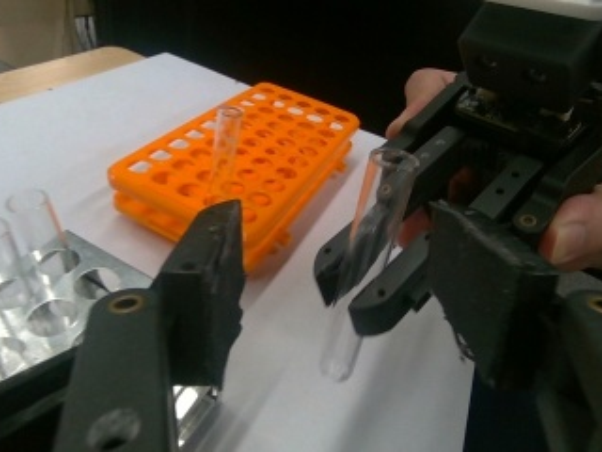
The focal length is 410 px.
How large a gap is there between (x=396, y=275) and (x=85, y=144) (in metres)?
0.357

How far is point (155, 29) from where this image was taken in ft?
4.299

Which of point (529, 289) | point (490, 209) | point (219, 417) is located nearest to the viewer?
point (529, 289)

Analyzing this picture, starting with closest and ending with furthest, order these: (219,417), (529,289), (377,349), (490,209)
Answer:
(529,289) < (490,209) < (219,417) < (377,349)

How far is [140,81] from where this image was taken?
50.4 centimetres

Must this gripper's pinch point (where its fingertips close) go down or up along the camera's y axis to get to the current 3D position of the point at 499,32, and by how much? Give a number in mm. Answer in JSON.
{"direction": "up", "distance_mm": 72}

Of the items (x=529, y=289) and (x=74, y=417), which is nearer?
(x=74, y=417)

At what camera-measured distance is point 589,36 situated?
0.404 ft

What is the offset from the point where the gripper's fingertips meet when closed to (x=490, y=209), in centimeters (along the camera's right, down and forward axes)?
(5.7, -1.2, 3.0)

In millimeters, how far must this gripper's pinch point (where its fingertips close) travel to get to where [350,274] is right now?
28

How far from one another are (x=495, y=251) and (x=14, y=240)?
16.4 cm

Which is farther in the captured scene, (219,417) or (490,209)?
(219,417)

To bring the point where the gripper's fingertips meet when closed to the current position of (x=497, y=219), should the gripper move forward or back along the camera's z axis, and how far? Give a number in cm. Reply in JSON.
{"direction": "forward", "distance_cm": 3.0}

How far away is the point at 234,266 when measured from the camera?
93 mm

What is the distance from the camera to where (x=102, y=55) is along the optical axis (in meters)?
0.588

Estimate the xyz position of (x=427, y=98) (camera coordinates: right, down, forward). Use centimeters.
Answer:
(5.8, -5.8, 18.7)

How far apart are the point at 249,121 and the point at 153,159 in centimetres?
10.9

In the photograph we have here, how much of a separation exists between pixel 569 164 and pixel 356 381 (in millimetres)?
173

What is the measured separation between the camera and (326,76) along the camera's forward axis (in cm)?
113.5

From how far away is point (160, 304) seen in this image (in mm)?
70

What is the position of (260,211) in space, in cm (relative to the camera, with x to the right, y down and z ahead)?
(-2.8, -1.0, 28.5)

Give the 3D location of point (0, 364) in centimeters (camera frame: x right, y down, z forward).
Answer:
(-11.1, 5.1, 14.7)

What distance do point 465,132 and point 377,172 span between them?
0.236 feet

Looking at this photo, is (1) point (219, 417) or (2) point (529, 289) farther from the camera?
(1) point (219, 417)

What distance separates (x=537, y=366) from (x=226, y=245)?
6.3 centimetres

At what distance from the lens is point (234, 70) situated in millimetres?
1282

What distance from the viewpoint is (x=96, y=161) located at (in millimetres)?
367
